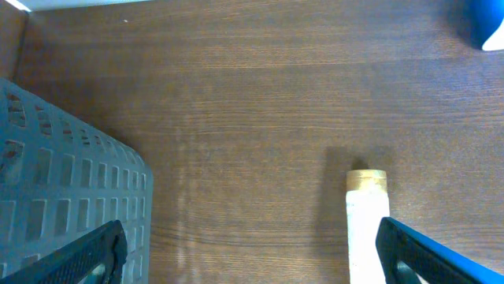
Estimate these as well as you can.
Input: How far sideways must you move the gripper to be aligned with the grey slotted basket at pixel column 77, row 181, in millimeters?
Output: 152 left
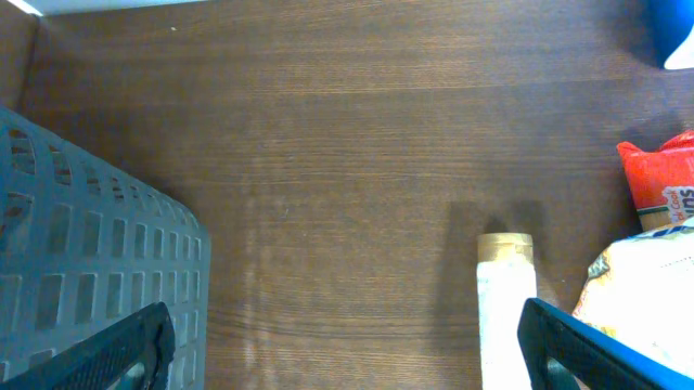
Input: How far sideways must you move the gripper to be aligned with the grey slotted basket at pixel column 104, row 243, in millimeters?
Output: 151 left
